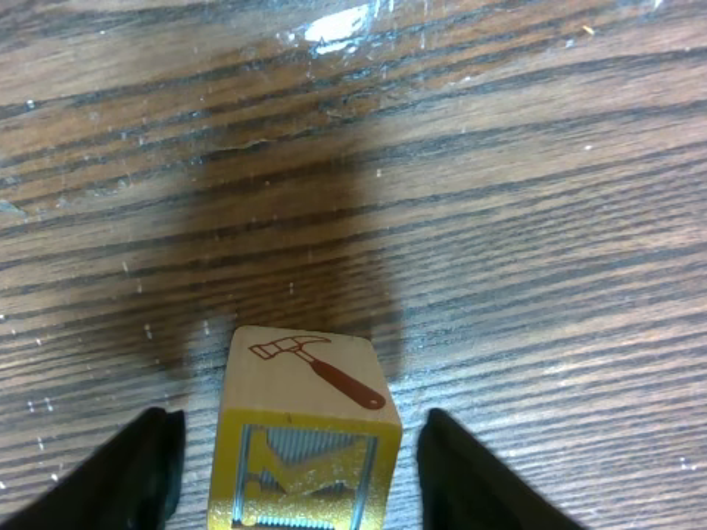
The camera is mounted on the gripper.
The distance separating the wooden cube at column 305, row 427 from the fingertips is 2 cm.
